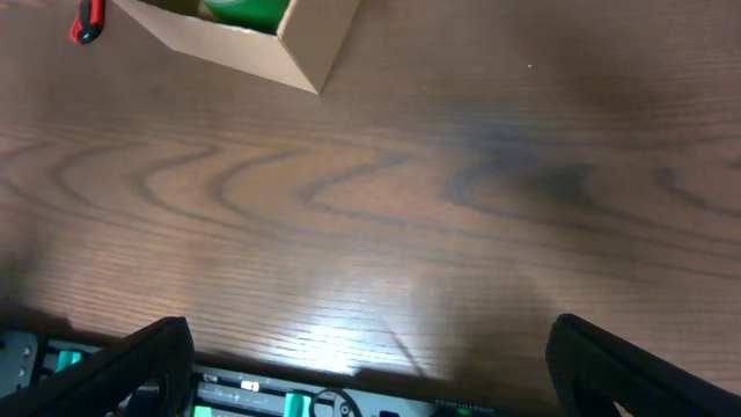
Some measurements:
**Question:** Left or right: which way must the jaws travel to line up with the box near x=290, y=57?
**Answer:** left

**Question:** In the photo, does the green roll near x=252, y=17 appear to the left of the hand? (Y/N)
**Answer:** Y

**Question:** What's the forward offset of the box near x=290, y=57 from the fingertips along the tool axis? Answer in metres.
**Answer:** 0.261 metres

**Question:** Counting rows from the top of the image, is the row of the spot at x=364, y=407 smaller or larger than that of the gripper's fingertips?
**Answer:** larger

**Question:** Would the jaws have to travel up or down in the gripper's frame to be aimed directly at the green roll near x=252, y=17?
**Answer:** up

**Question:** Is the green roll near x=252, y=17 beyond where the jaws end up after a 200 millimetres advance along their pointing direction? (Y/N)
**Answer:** Y

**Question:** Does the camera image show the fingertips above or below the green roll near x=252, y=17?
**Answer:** below

